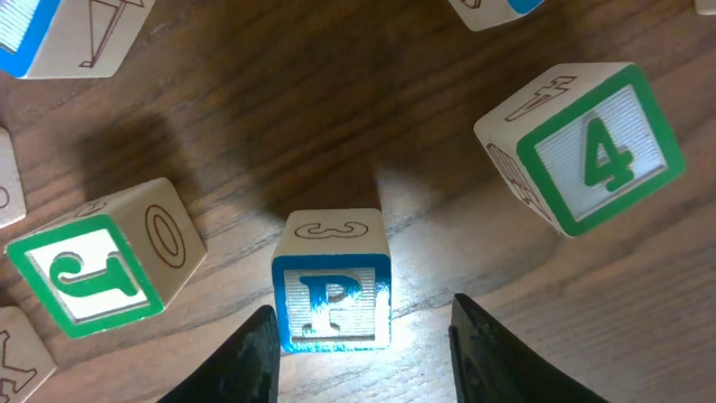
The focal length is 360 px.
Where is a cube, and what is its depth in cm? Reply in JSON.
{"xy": [577, 139], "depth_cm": 8.0}
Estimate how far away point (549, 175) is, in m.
0.08
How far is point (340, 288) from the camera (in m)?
0.09
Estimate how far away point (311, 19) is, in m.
0.10
